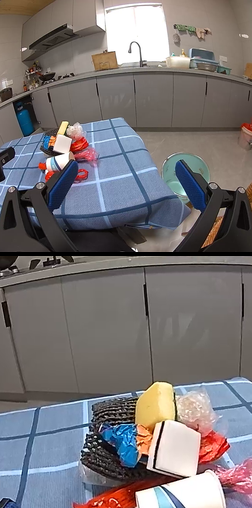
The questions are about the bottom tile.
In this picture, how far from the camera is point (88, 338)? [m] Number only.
1.5
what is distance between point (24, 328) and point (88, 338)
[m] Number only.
0.4
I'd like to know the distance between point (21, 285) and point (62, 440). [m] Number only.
1.2
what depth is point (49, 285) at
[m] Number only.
1.4
